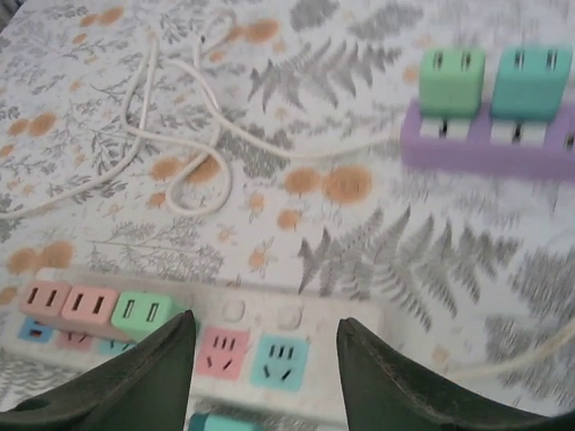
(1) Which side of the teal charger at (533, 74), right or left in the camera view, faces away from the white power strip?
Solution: Right.
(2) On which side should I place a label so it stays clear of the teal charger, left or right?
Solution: Left.
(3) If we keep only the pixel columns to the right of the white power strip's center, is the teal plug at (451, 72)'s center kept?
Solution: Yes.
